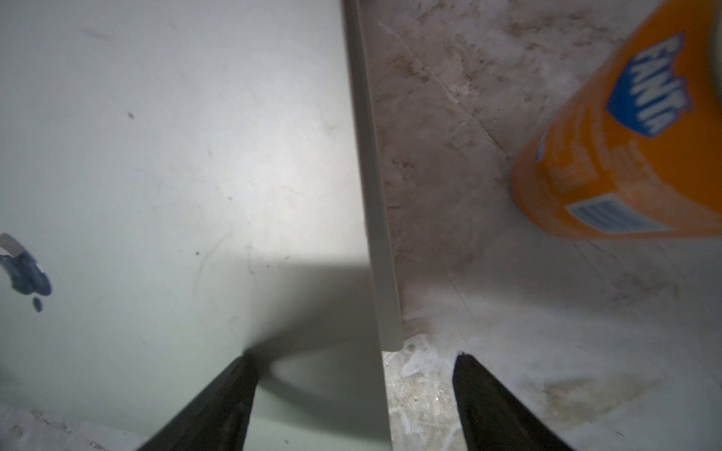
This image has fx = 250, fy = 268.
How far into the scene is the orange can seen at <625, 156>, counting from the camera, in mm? Looks like 68 mm.
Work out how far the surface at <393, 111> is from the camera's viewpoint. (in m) Roughly 0.186 m.
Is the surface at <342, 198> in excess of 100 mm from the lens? Nope
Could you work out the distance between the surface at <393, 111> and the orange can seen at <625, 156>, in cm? Approximately 14.0 cm.
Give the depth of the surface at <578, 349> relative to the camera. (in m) Looks like 0.148 m.
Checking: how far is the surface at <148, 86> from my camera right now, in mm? Approximately 60 mm.
